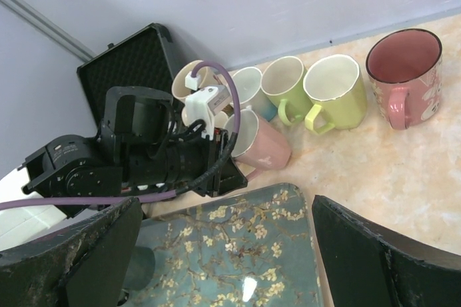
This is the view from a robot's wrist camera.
Question: Relative to the blossom-patterned tray near (236, 272), tell me if the pink mug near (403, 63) is right or left in the image.
(a) right (b) left
Answer: a

Question: Ignoring left and right, is the pink mug up or down from the blossom-patterned tray near (236, 272) in the picture?
(a) up (b) down
Answer: a

